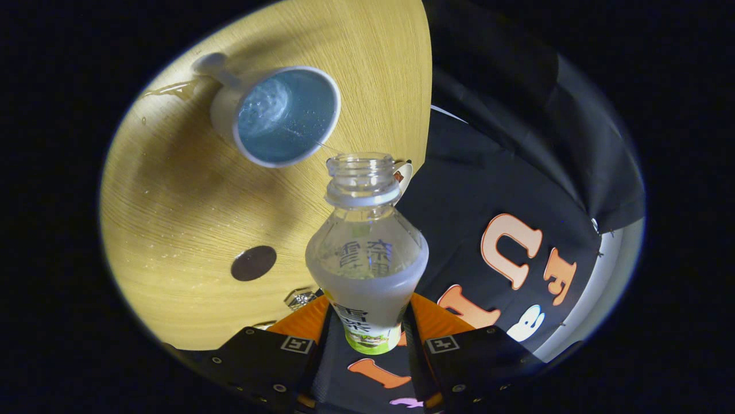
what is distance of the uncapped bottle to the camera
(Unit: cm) 7.9
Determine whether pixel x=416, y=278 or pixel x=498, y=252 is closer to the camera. pixel x=416, y=278
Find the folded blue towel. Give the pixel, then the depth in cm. Not found.
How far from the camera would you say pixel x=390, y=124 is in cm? 37.8
